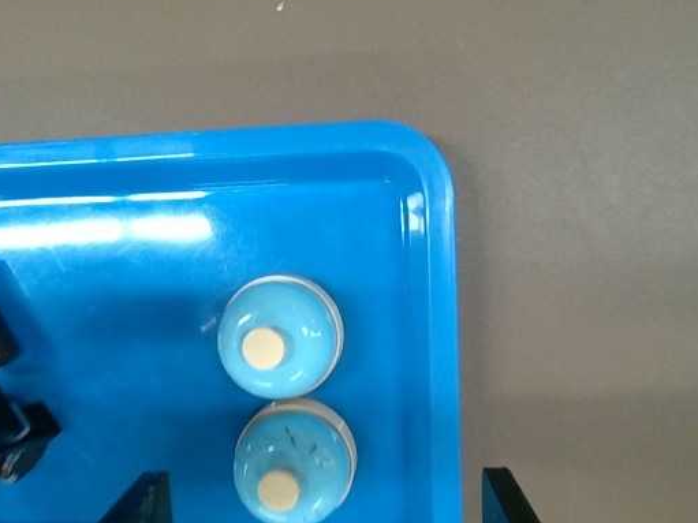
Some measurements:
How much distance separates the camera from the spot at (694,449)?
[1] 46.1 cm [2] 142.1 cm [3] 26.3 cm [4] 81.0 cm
[3] 26.3 cm
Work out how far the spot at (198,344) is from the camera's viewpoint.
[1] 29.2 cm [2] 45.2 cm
[1] 29.2 cm
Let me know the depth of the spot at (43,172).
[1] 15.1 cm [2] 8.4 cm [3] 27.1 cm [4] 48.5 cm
[3] 27.1 cm
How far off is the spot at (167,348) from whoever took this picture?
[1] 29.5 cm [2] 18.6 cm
[1] 29.5 cm
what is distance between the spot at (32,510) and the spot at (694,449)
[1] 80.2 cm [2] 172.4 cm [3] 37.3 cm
[3] 37.3 cm
